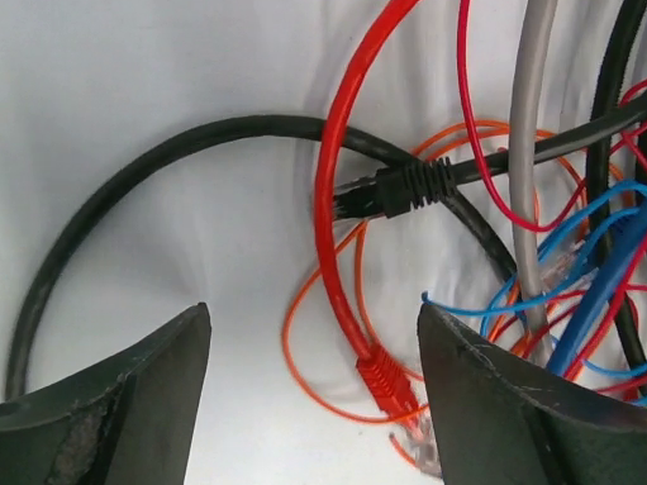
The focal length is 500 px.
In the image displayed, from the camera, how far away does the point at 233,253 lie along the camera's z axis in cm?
15.5

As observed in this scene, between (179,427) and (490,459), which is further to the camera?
(179,427)

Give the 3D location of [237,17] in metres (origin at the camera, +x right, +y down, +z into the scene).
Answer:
(-0.023, -0.061, 0.136)

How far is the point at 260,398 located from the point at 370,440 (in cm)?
4.8

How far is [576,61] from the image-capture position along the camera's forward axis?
15.9 centimetres

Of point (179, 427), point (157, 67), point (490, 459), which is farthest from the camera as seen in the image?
point (157, 67)

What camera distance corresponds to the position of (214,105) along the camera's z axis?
141 mm

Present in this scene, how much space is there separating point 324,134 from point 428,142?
36mm

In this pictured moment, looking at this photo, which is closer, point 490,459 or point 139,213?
point 490,459

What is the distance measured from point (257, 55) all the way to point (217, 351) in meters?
0.093

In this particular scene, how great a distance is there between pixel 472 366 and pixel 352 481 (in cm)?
11.8

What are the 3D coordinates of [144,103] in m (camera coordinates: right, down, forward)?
(-0.049, -0.038, 0.137)

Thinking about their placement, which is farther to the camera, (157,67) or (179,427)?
(157,67)

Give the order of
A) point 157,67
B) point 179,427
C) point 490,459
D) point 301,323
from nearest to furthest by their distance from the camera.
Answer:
point 490,459
point 179,427
point 157,67
point 301,323

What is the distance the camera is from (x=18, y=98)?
0.130 m

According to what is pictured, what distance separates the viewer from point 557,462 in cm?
6.3

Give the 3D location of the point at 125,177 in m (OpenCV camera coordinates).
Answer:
(-0.055, -0.018, 0.138)

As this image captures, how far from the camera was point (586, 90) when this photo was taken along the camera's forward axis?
0.163 metres

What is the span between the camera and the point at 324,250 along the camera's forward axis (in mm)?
151

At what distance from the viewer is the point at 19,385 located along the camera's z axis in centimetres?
14.9

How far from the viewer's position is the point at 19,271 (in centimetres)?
14.2

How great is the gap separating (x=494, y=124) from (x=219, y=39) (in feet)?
0.287
